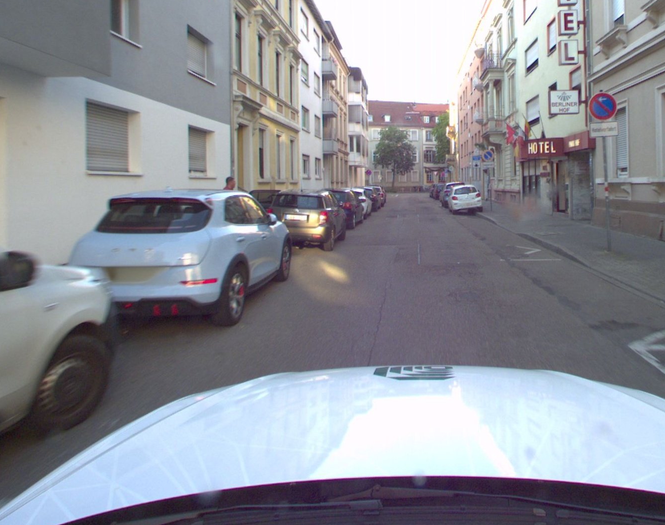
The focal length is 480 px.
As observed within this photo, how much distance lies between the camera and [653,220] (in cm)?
1066

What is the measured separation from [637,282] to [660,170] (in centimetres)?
528

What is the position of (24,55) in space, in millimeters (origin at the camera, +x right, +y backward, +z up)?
(-4100, -6884, 2787)

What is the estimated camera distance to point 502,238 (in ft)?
43.2

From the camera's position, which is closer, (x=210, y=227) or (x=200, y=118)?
(x=210, y=227)

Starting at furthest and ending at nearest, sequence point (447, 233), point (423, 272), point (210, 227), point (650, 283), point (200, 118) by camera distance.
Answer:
point (447, 233) → point (200, 118) → point (423, 272) → point (650, 283) → point (210, 227)

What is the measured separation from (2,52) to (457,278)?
23.4ft

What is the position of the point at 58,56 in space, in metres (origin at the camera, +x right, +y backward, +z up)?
(-3.70, -6.90, 2.80)

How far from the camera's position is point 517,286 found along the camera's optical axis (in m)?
7.15

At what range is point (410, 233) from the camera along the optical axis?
1526 cm

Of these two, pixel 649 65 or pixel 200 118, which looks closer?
pixel 649 65

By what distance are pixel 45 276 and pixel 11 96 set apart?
5.81 m

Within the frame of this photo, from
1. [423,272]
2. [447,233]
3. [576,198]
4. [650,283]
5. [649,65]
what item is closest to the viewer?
[650,283]

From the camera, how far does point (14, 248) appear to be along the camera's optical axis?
3.17 meters

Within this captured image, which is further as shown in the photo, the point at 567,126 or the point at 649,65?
the point at 567,126

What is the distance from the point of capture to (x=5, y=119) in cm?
755

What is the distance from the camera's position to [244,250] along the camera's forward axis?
5.98 meters

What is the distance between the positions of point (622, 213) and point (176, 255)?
1190cm

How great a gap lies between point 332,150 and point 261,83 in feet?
43.2

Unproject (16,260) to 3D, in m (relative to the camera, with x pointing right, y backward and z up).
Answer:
(-1.78, -3.13, 0.04)

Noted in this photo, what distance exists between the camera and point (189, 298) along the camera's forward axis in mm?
5554

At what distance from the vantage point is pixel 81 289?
12.0 feet

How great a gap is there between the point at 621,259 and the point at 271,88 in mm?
16203
